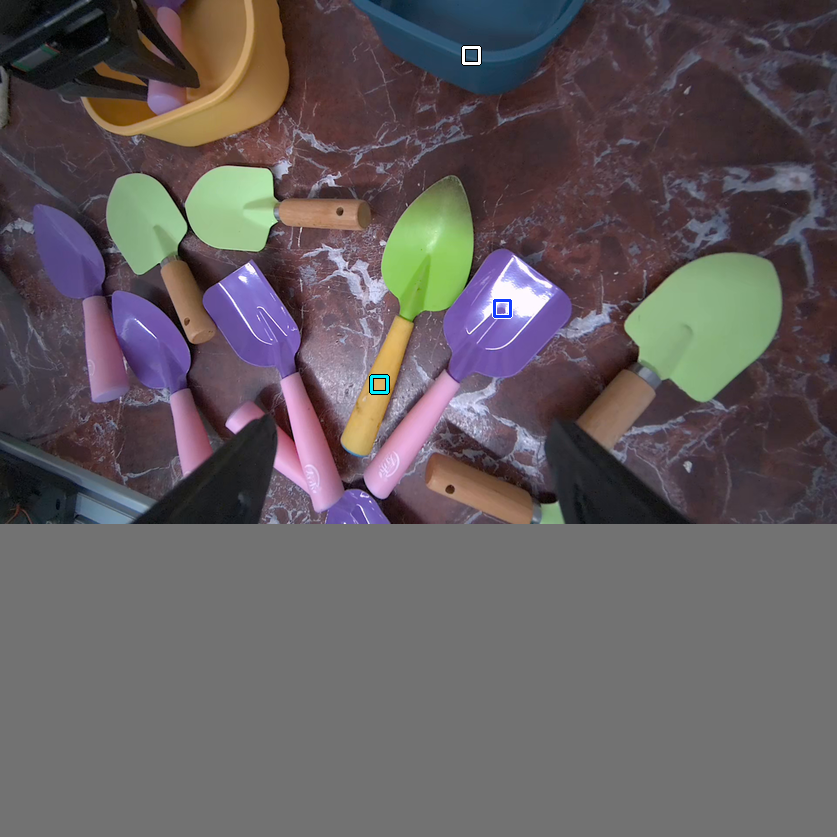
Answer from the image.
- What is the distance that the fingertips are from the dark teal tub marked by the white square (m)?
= 0.190
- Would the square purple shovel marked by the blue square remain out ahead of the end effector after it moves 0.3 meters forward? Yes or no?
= No
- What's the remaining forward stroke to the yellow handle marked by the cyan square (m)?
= 0.103
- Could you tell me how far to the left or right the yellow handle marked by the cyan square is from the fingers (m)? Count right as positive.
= -0.025
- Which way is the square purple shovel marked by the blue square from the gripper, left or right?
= right
